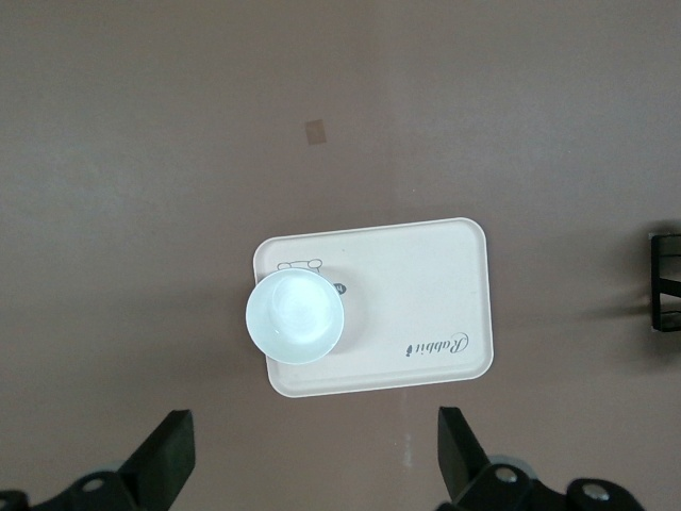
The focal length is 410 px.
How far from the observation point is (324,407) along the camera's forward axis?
0.570 m

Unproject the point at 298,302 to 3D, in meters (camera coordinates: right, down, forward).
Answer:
(-0.059, 0.056, 0.537)

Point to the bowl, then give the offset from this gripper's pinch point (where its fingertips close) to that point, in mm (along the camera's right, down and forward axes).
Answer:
[295,315], offset (-53, 10, 375)

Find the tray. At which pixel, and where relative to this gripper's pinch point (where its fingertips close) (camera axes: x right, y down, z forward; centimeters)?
[426, 289], offset (12.0, -2.4, 38.6)

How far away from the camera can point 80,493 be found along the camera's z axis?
10.0 cm

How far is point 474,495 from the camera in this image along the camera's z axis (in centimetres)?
9.7

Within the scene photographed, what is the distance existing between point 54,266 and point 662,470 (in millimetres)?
886

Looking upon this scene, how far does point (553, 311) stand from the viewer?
555 mm

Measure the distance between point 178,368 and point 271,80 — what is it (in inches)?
15.88

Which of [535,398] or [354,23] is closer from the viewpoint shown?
[354,23]

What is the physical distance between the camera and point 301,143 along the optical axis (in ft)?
1.738

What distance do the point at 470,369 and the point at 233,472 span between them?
1.190ft

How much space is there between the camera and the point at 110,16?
1.683 ft

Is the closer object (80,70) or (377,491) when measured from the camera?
(80,70)

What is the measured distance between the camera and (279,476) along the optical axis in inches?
22.87

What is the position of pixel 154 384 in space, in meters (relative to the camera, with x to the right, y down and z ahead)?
(-0.261, 0.172, 0.566)

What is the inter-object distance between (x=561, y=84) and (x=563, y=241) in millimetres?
200

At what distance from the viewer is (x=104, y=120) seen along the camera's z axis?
52.7 centimetres
